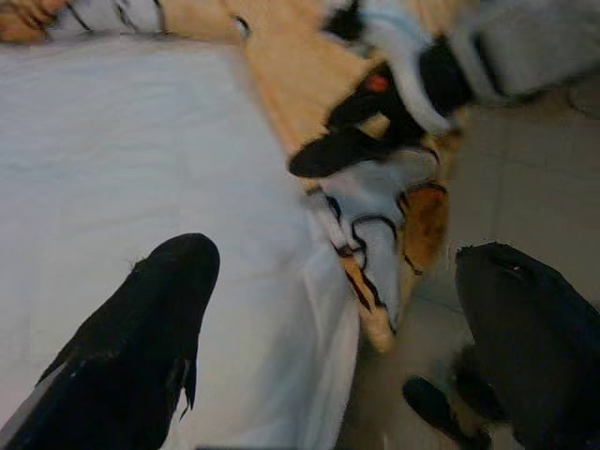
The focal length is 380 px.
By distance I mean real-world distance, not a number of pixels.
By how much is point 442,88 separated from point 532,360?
0.610 ft

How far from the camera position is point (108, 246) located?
1.078ft

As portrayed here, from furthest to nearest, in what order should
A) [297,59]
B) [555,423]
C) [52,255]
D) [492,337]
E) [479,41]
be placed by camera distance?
1. [297,59]
2. [52,255]
3. [479,41]
4. [492,337]
5. [555,423]

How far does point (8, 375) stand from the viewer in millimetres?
272

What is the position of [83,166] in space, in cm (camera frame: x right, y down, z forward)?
(-22.2, -6.1, 38.1)

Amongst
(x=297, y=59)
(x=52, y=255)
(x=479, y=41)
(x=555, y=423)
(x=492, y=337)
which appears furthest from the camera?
(x=297, y=59)

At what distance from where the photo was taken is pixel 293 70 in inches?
15.74

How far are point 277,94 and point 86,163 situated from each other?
20.5 centimetres

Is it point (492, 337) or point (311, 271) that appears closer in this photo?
point (492, 337)

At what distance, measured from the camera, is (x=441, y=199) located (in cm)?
47.7

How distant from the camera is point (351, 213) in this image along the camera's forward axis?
36.2 cm

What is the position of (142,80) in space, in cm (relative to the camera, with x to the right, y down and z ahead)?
(-19.3, -17.5, 45.1)

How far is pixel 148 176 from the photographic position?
0.37 metres

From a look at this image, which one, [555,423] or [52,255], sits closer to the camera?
[555,423]

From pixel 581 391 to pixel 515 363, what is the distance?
0.01 m

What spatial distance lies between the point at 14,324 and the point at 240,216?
193 millimetres

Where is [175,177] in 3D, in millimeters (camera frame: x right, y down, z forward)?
(-124, -48, 367)

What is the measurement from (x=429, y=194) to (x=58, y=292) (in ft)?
1.28

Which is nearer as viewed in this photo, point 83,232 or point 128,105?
point 83,232

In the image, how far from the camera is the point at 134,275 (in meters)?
0.08

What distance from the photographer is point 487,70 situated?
20.3 cm

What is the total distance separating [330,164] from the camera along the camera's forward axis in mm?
282

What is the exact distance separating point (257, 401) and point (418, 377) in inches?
25.71
